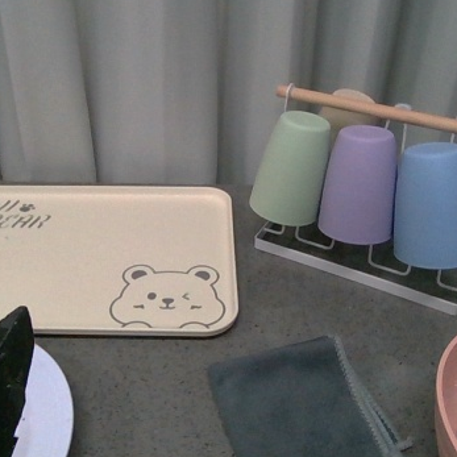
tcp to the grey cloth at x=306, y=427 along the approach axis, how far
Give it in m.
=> about 0.190 m
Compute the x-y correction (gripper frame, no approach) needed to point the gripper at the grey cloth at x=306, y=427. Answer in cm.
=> 7.7 cm to the right; 28.7 cm down
